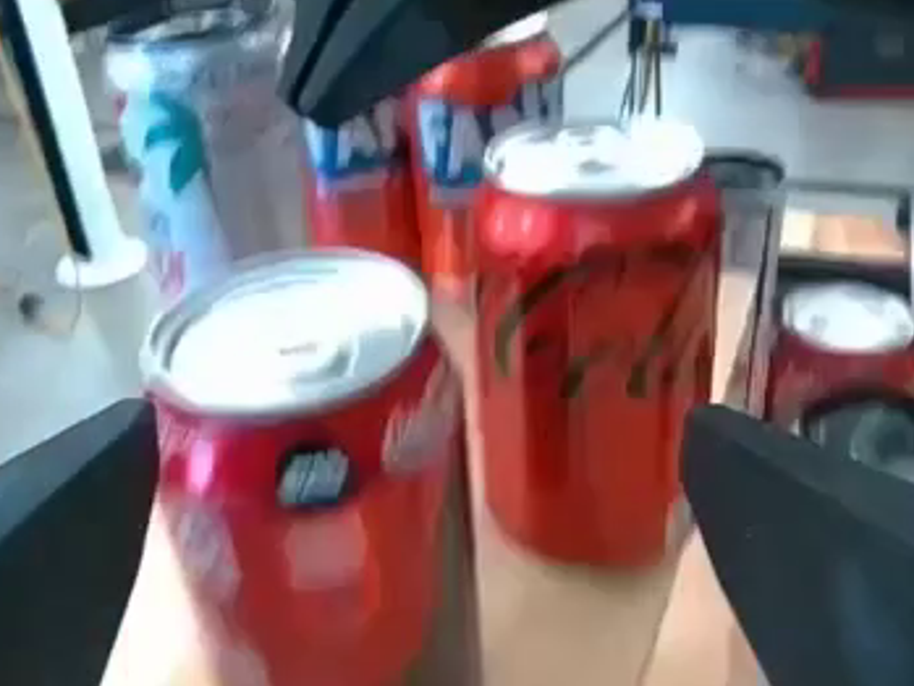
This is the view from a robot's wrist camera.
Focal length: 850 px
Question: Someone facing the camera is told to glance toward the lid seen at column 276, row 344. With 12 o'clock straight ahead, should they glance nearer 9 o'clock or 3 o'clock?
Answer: 3 o'clock.

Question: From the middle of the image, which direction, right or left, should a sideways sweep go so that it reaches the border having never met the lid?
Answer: Right.

